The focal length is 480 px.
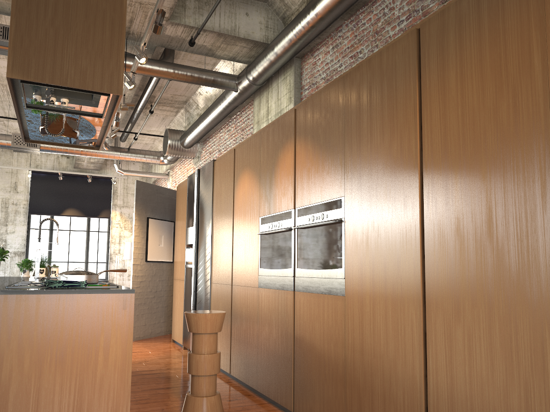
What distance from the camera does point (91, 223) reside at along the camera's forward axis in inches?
627

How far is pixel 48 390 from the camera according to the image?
271cm

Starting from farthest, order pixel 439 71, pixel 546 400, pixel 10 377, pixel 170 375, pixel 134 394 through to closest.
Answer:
pixel 170 375 → pixel 134 394 → pixel 439 71 → pixel 10 377 → pixel 546 400

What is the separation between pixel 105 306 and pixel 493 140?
2.41 metres

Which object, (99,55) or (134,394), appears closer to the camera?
(99,55)

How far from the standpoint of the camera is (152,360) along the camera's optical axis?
7248 millimetres

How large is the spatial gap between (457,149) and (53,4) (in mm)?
2619

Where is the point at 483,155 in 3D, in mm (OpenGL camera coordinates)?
(1133, 356, -2584)

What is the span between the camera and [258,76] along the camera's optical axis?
7.00 metres

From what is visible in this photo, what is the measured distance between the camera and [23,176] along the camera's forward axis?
49.6 ft

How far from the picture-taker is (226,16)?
6664 mm

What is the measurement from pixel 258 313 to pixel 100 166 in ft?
38.5

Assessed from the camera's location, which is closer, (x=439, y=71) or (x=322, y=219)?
(x=439, y=71)

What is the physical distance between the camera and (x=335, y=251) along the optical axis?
3.90 metres

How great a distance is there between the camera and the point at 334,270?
3894 mm

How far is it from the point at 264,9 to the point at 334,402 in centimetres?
555

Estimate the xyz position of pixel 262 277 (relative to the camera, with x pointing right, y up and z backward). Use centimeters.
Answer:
(-13, -62, -523)

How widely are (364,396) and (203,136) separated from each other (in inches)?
304

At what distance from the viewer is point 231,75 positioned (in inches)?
295

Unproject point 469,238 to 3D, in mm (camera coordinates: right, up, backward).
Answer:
(1080, -98, -2641)

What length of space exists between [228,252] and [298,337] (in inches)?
87.3

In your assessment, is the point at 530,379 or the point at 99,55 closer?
the point at 530,379

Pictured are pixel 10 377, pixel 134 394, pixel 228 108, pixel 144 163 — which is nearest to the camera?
pixel 10 377
